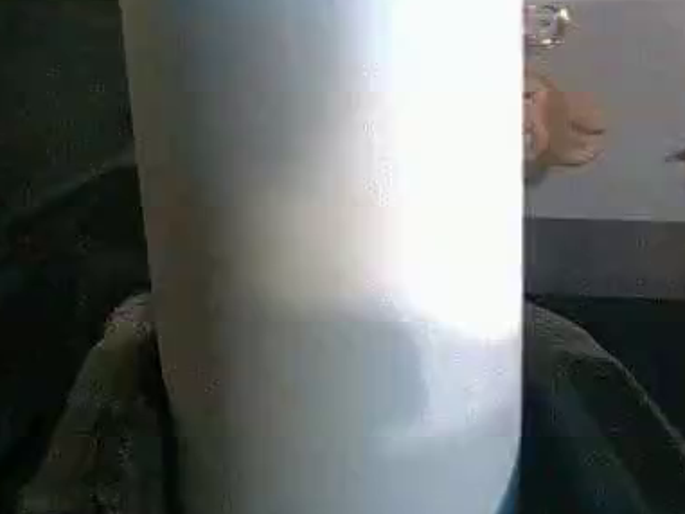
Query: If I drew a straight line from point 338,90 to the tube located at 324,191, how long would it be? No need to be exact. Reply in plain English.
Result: The direct distance between point 338,90 and the tube located at 324,191 works out to 1 cm.
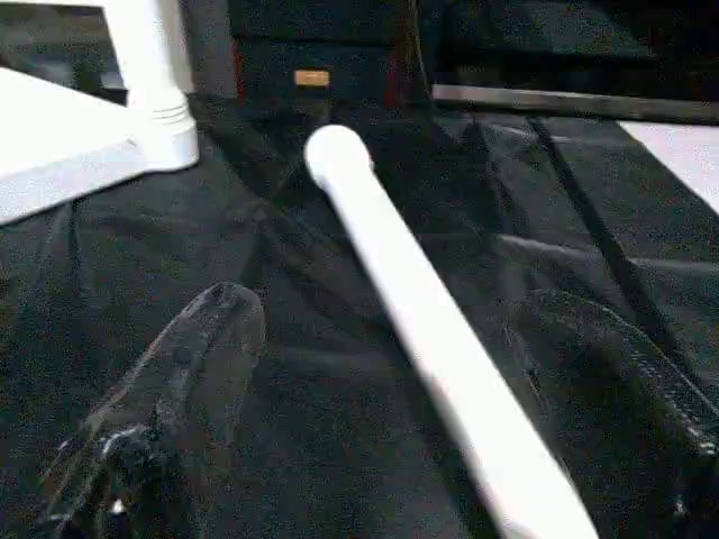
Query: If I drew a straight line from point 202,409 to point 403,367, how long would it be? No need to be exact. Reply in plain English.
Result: The direct distance between point 202,409 and point 403,367 works out to 13 cm.
